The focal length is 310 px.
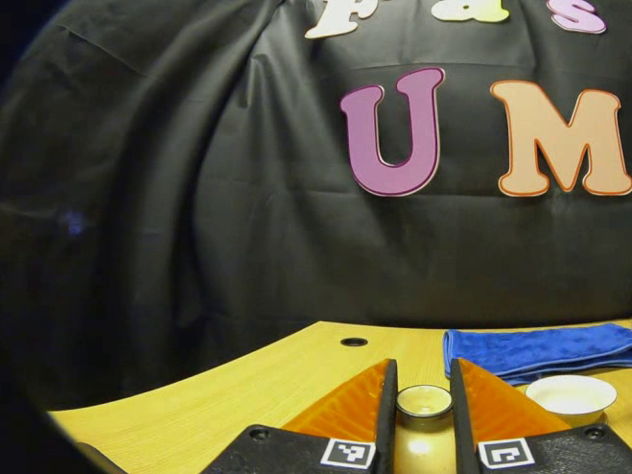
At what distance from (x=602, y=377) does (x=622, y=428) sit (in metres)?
0.150

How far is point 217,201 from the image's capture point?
0.684 m

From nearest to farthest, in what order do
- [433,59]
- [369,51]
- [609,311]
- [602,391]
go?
[602,391], [609,311], [433,59], [369,51]

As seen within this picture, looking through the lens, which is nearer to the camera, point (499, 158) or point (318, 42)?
point (499, 158)

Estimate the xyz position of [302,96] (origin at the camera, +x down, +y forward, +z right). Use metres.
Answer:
(-0.426, 0.778, -0.066)

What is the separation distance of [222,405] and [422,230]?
0.556 meters

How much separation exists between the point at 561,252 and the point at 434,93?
1.594 feet

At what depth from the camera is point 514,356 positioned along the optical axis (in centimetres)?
35.9

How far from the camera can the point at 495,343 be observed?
1.416 ft

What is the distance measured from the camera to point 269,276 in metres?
0.757

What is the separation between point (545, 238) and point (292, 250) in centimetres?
59.7

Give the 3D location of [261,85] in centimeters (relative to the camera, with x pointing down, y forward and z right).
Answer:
(-44.3, 74.3, -18.4)

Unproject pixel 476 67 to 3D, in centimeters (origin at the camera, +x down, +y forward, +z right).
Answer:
(-49.4, 59.6, 35.9)

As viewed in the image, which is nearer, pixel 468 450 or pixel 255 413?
pixel 468 450

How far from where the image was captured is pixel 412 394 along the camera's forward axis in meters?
0.109

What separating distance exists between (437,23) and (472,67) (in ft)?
0.775

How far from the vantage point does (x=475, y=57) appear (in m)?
0.600

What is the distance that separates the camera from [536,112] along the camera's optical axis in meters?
0.514

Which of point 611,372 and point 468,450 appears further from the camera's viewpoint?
point 611,372

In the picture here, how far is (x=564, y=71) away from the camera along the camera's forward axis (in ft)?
1.617

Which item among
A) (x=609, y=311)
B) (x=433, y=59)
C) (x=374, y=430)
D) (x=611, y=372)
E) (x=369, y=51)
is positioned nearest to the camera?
(x=374, y=430)

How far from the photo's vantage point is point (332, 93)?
75.5 cm

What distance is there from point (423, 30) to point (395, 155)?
0.472m
